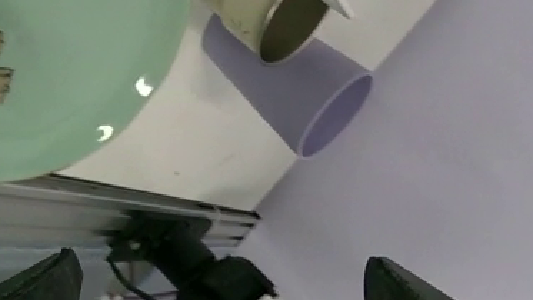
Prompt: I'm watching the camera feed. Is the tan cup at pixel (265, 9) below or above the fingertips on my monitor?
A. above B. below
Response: A. above

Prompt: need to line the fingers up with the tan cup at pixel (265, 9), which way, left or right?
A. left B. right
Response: B. right

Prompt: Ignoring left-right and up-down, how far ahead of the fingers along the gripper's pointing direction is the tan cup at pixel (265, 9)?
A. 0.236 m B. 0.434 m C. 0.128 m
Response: A. 0.236 m

